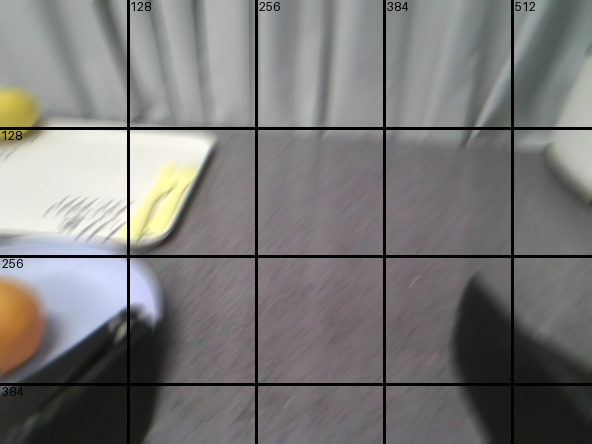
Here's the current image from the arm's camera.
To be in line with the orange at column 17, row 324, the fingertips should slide 19.4 cm left.
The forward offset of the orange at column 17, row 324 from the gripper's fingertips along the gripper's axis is 17.0 cm.
